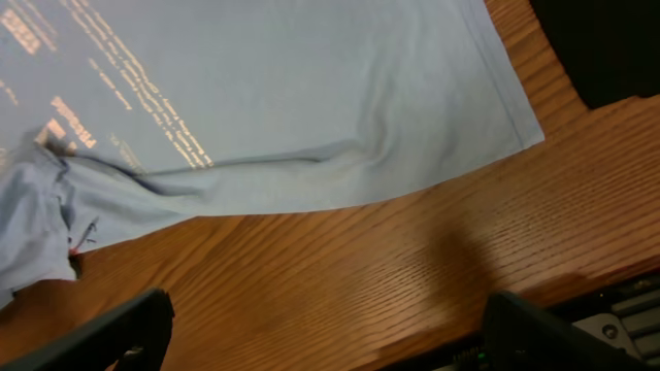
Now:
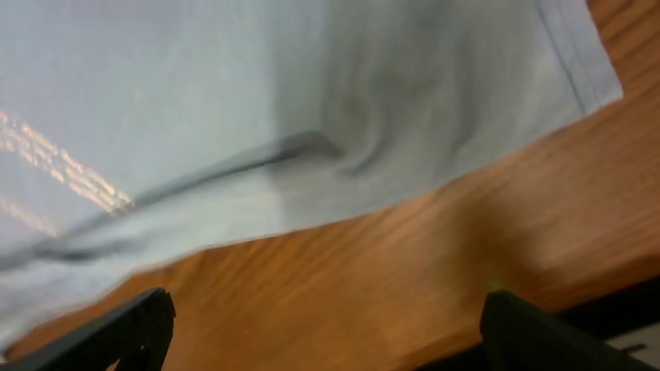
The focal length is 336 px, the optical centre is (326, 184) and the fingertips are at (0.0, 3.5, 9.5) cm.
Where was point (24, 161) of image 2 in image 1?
[152, 119]
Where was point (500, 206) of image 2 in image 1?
[467, 212]
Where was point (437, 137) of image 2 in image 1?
[429, 151]
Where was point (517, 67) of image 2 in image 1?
[481, 112]
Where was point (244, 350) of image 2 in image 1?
[247, 318]
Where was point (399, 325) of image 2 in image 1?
[379, 311]
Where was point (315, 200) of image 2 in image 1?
[341, 186]
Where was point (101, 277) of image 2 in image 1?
[170, 212]
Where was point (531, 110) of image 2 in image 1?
[490, 142]
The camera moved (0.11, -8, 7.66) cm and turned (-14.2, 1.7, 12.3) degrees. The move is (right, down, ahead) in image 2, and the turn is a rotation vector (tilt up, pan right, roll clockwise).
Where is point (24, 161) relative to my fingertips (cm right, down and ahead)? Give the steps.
In image 1: (152, 119)
Lens distortion: small
Corrected for the turn = (152, 119) rotated by (14.2, -1.7, -12.3) degrees = (106, 70)
Parallax in y = 70 − 161 = -91 px
Pixels from centre = 70 − 184 = -114 px
Depth = (focal length × move down − pixels from centre × move ahead) / parallax = (336 × (-8) − (-114) × 7.66) / (-91) = (-2688 − (-873.24)) / (-91) = -1814.76 / (-91) = 19.9 cm
Right of the camera ≈ -18.2 cm
Down from the camera ≈ -1.4 cm
Offset = (right, down, depth) − fingertips = (-18.2, -1.4, 19.9) − (0.0, 3.5, 9.5) = (-18.2, -4.9, 10.4) cm
Is that point where the fingertips would close? no
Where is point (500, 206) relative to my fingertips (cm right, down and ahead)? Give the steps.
In image 1: (467, 212)
Lens distortion: small
Corrected for the turn = (467, 212) rotated by (14.2, -1.7, -12.3) degrees = (452, 99)
Parallax in y = 99 − 206 = -107 px
Pixels from centre = 99 − 184 = -85 px
Depth = (focal length × move down − pixels from centre × move ahead) / parallax = (336 × (-8) − (-85) × 7.66) / (-107) = (-2688 − (-651.1)) / (-107) = -2036.9 / (-107) = 19.0 cm
Right of the camera = (x − centre x) × depth / focal length = (500 − 326) × 19.0 / 336 = 9.8 cm
Down from the camera = (y − centre y) × depth / focal length = (206 − 184) × 19.0 / 336 = 1.2 cm
Offset = (right, down, depth) − fingertips = (9.8, 1.2, 19.0) − (0.0, 3.5, 9.5) = (9.8, -2.3, 9.5) cm
Is that point where the fingertips would close? no
